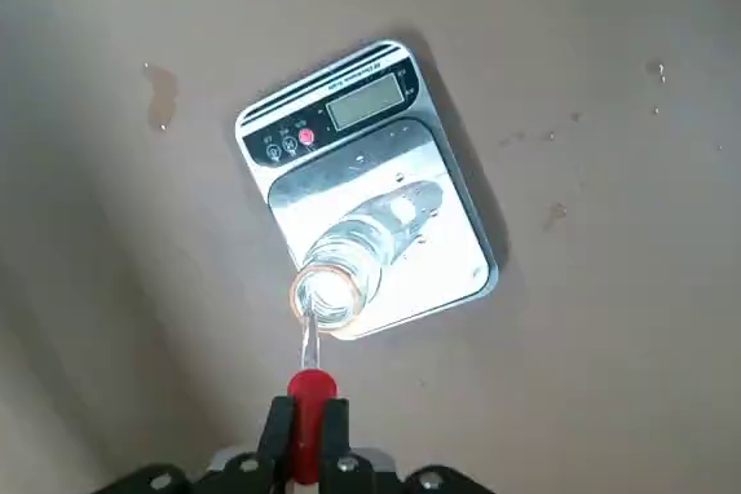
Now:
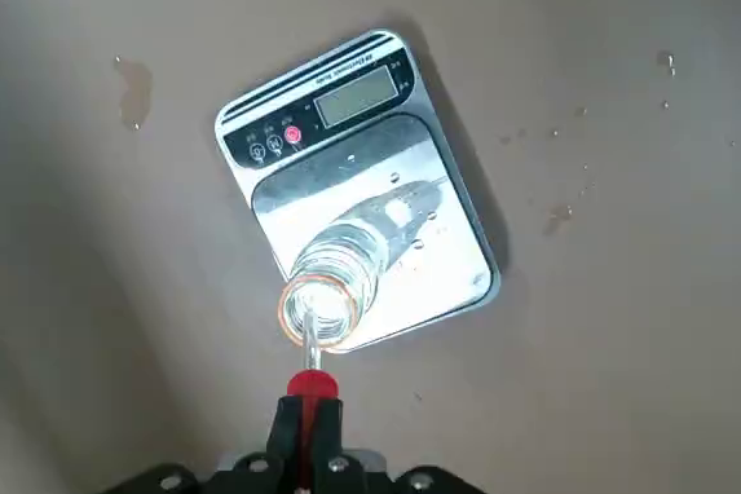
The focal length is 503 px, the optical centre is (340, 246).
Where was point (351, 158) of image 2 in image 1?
[359, 158]
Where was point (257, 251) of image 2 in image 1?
[273, 244]
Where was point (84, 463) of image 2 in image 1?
[111, 439]
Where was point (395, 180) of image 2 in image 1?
[399, 179]
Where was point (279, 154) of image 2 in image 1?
[294, 154]
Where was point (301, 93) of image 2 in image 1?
[315, 98]
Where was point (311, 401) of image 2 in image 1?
on the gripper
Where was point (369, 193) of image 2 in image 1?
[376, 191]
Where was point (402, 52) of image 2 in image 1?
[408, 61]
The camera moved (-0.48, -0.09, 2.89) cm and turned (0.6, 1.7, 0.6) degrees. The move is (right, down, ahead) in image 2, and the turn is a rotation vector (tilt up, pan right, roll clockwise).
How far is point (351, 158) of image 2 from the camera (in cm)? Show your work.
Match in image 1: (359, 158)
Lens distortion: small
Without the rotation = (359, 158) rotated by (-0.6, -1.7, -0.6) degrees = (343, 163)
Parallax in x = 343 - 351 = -8 px, too small to triangulate
Depth: about 34.0 cm
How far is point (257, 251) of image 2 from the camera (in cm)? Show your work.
Match in image 1: (273, 244)
Lens distortion: small
Without the rotation = (273, 244) rotated by (-0.6, -1.7, -0.6) degrees = (258, 250)
Parallax in x = 258 - 257 = 1 px, too small to triangulate
Depth: about 40.1 cm
